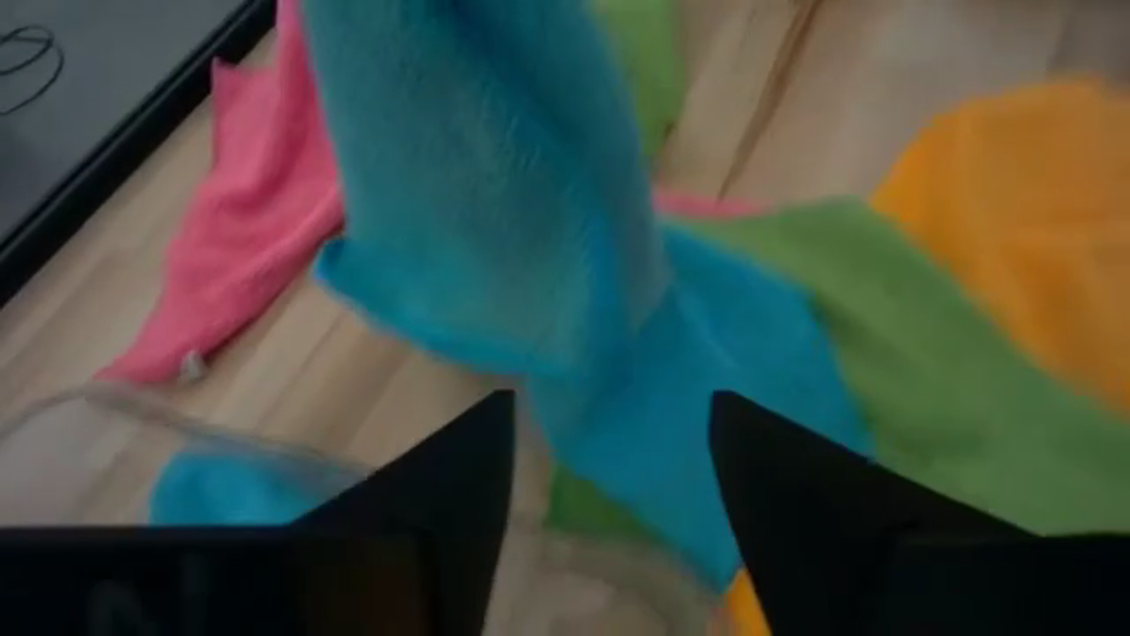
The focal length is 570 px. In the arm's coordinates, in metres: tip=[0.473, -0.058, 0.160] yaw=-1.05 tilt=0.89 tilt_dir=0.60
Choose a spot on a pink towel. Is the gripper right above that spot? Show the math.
Pink towel: pixel (265, 212)
Spot straight below the gripper: (633, 551)
Offset right in the picture ~ -0.216 m
Offset up in the picture ~ 0.202 m
Picture right, in the arm's axes = (cos(yaw), sin(yaw)) = (cos(-1.05), sin(-1.05)) = (0.498, -0.867)
Picture up, in the arm's axes = (-sin(yaw), cos(yaw)) = (0.867, 0.498)
Move = offset right * picture right + offset up * picture up = -0.216 * (0.498, -0.867) + 0.202 * (0.867, 0.498) = (0.068, 0.288) m
Goal = tip + move = (0.473, -0.058) + (0.068, 0.288) = (0.541, 0.230) m
Distance to move = sqrt(0.068**2 + 0.288**2) = 0.296 m
Lined up (within 0.02 m)? 0.296 >= 0.02, so no
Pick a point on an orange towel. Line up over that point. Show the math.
Orange towel: pixel (1007, 188)
Spot straight below the gripper: (633, 551)
Offset right in the picture ~ 0.194 m
Offset up in the picture ~ 0.160 m
Picture right, in the arm's axes = (cos(yaw), sin(yaw)) = (cos(-1.05), sin(-1.05)) = (0.498, -0.867)
Picture up, in the arm's axes = (-sin(yaw), cos(yaw)) = (0.867, 0.498)
Move = offset right * picture right + offset up * picture up = 0.194 * (0.498, -0.867) + 0.160 * (0.867, 0.498) = (0.235, -0.089) m
Goal = tip + move = (0.473, -0.058) + (0.235, -0.089) = (0.708, -0.147) m
Distance to move = sqrt(0.235**2 + (-0.089)**2) = 0.251 m
Lined up before the move (within 0.02 m)? 0.251 >= 0.02, so no
